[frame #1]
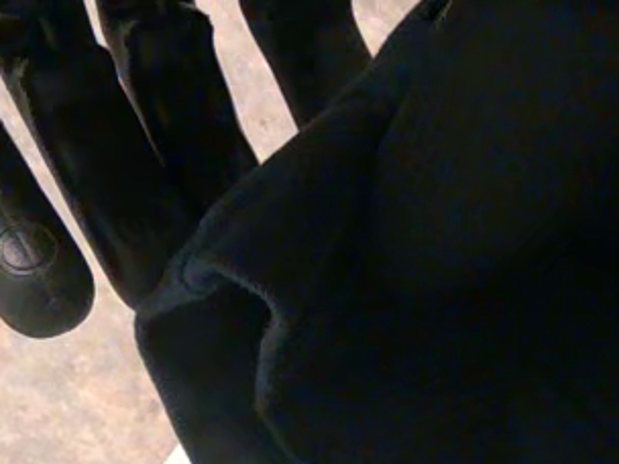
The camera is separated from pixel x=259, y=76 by 54.6 cm.
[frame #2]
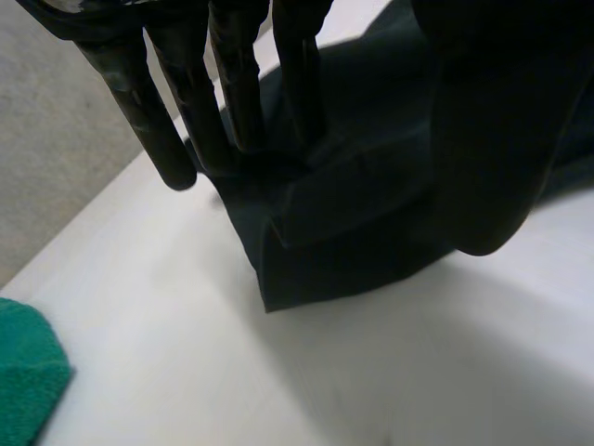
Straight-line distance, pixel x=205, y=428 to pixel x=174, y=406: 3.0 cm.
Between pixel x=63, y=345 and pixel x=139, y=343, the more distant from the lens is pixel x=63, y=345.
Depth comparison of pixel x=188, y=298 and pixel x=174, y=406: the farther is pixel x=188, y=298.
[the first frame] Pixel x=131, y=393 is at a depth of 52.5 cm.
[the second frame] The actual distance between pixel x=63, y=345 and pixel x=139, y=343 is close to 10.3 cm.
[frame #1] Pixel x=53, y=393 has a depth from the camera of 51.2 cm.
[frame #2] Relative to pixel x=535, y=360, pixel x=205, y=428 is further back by 4.7 cm.
